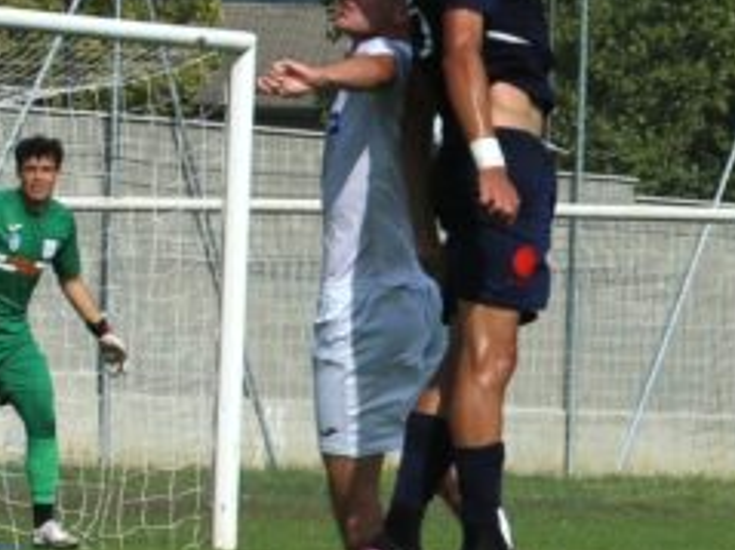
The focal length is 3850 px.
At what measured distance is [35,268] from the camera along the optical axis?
2096 cm

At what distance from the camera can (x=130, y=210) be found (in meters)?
29.4

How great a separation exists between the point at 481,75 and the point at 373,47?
45cm

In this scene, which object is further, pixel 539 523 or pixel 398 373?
pixel 539 523

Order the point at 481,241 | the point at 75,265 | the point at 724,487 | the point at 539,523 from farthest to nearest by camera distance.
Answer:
1. the point at 724,487
2. the point at 539,523
3. the point at 75,265
4. the point at 481,241

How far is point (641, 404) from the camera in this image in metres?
36.9

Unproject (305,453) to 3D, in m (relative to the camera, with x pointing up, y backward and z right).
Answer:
(-1.64, -35.51, -0.56)

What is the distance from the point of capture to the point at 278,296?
1441 inches

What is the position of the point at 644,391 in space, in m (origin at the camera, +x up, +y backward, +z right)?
(-1.13, -37.01, 2.67)

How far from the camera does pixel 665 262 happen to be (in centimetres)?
3847

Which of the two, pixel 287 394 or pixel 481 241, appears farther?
pixel 287 394

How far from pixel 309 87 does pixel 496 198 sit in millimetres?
647

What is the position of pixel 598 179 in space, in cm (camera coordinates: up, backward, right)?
(112, -4519, 271)

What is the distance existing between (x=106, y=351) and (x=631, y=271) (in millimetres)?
17884

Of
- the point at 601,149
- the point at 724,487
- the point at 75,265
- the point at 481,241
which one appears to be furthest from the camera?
the point at 601,149

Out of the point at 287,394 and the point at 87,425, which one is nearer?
the point at 87,425

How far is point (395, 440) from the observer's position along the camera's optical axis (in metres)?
11.1

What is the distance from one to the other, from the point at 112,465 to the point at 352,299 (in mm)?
16314

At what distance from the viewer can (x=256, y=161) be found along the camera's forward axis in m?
37.9

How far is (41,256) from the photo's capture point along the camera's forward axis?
68.6ft

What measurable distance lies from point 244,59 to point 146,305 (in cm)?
982

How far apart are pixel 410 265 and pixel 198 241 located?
1906cm

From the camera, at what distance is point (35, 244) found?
2089 cm
